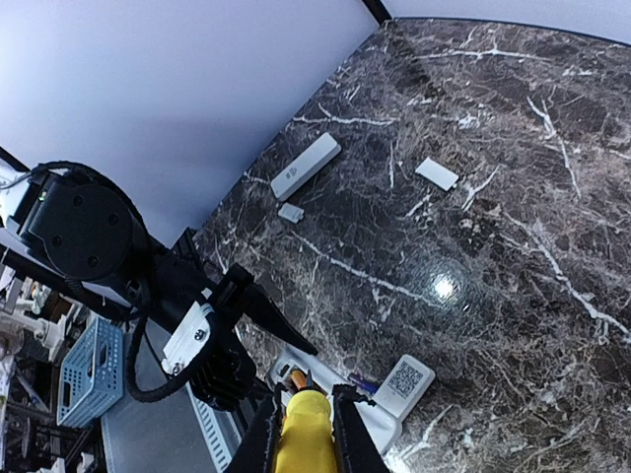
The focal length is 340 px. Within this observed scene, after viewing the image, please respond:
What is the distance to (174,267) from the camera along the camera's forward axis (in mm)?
245

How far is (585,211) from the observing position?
257 mm

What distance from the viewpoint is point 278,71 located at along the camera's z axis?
68.8cm

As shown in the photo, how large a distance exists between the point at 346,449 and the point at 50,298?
1392 mm

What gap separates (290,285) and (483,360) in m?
0.281

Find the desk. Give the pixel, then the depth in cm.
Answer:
[493,197], 33.6 cm

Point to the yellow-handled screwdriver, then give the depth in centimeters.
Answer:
[306, 434], 7.1 centimeters

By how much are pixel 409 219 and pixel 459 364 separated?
0.603ft

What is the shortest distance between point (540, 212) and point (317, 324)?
0.951 feet

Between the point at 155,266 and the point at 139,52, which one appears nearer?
the point at 155,266

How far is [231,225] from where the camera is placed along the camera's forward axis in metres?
0.653

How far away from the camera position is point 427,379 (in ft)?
0.910

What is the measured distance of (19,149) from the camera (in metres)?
0.499

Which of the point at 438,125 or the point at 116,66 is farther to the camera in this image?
the point at 116,66

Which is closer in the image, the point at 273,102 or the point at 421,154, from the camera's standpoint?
the point at 421,154

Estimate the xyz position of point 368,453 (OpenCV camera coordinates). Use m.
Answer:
(0.013, 0.047, 0.062)

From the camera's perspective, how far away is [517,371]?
0.243m

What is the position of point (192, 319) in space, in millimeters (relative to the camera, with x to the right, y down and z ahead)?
(-70, 51, 197)

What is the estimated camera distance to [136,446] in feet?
1.704
